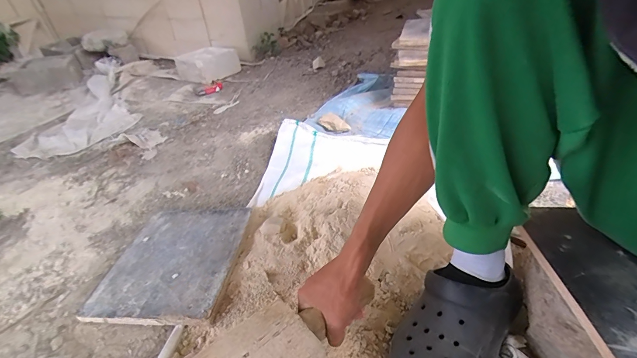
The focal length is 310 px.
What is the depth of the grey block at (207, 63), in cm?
143.7
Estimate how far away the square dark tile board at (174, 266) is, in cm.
58.7
